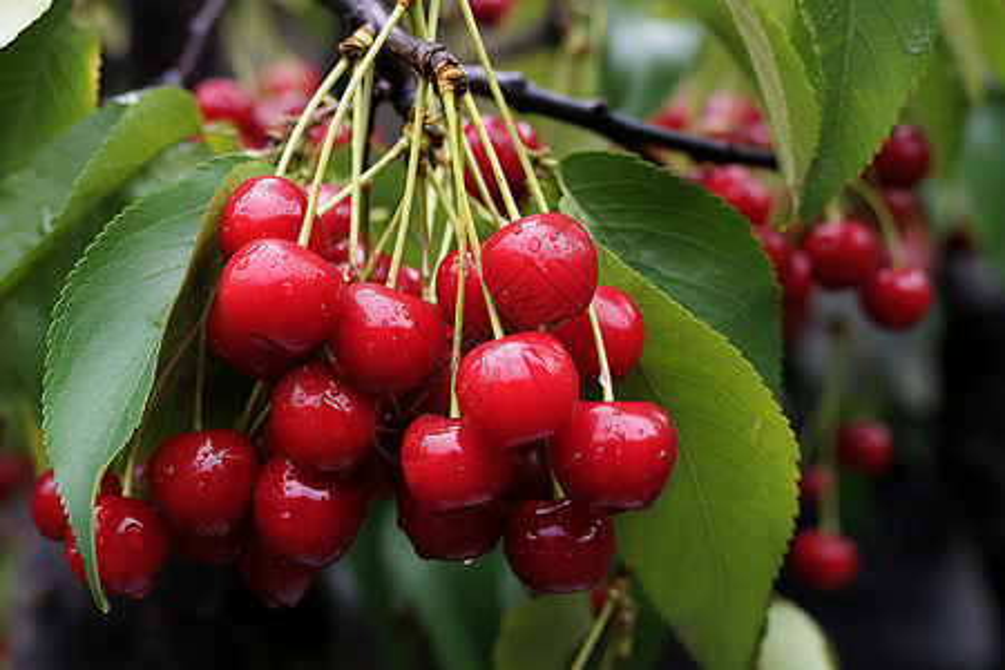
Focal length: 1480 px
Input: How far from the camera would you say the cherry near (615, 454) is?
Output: 0.265 m
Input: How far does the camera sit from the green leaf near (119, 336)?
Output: 0.280 m
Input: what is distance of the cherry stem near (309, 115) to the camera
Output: 0.289 m
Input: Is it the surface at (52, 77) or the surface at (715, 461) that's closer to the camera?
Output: the surface at (715, 461)
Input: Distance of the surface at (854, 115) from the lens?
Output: 0.331 m
